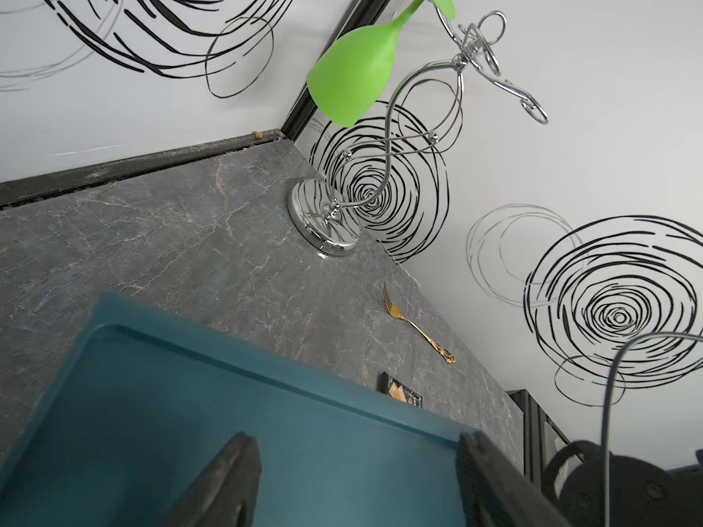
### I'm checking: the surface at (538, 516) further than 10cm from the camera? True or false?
False

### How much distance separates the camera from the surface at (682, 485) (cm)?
13.6cm

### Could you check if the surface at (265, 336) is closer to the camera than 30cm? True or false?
False

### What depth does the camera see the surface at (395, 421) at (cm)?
16.3cm

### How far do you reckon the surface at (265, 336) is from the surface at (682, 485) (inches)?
14.2in

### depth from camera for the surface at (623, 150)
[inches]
20.1in

